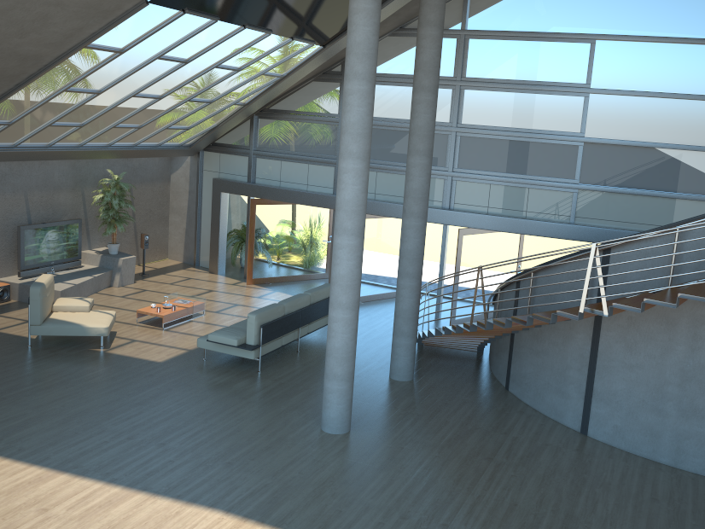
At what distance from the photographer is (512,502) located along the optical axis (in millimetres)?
8186

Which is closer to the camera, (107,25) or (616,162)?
(107,25)

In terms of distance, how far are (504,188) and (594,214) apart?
5.78ft

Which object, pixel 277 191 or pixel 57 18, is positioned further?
pixel 277 191

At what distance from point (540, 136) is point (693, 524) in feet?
26.5

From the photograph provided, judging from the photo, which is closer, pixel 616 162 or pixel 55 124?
pixel 55 124

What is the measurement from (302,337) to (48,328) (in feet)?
13.7

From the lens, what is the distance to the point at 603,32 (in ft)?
44.4

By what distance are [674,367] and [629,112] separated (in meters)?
6.13

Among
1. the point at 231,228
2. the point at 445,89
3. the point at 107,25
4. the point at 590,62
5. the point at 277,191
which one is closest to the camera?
the point at 107,25

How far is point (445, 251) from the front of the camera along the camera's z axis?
15310 millimetres

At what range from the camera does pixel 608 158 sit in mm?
13846

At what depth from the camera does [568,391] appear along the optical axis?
10.3 metres

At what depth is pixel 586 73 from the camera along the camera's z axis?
13733 millimetres

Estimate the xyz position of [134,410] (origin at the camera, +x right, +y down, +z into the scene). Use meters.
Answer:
(-2.82, 1.89, 9.96)

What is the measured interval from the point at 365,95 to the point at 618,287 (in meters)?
4.01

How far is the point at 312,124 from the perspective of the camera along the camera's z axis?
16.4 m

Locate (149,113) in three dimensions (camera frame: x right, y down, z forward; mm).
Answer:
(-3827, -2849, 14361)

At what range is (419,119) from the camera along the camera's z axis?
1095 cm

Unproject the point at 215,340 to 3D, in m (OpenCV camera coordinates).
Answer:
(-2.08, 1.14, 11.60)

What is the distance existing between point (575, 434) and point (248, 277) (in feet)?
30.2

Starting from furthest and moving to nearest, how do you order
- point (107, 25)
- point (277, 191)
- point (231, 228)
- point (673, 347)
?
1. point (231, 228)
2. point (277, 191)
3. point (107, 25)
4. point (673, 347)

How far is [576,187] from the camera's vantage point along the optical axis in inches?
554
